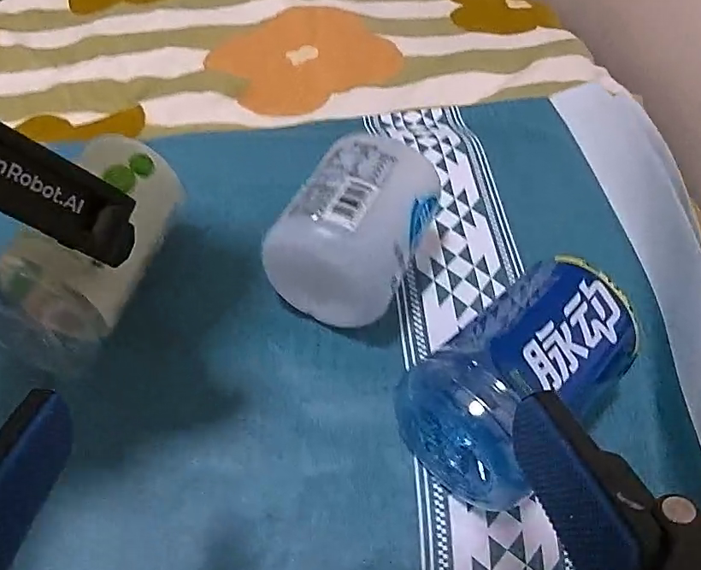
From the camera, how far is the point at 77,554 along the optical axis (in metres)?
0.17

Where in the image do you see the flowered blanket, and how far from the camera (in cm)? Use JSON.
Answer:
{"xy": [305, 41], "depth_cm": 72.2}

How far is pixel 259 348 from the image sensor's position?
0.23 m

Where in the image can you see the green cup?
(83, 263)

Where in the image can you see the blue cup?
(527, 383)

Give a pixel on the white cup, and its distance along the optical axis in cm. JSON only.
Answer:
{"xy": [348, 229], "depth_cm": 20.3}

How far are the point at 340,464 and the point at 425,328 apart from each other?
0.08 meters

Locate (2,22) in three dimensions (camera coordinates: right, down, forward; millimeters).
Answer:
(-665, -505, 760)

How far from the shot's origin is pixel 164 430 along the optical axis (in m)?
0.21

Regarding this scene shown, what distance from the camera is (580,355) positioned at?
0.17 meters

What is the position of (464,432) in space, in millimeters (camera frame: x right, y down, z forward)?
(37, 48, 163)

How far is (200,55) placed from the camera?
2.297 feet

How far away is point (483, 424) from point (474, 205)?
164mm

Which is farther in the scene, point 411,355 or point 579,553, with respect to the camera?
point 411,355

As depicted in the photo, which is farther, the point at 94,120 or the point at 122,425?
the point at 94,120

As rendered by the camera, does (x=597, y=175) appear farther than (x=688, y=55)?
No

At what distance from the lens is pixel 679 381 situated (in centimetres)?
22.0

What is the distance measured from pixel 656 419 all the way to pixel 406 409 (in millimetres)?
131

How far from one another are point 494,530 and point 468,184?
0.19m

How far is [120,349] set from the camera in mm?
230

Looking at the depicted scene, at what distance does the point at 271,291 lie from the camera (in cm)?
25.4
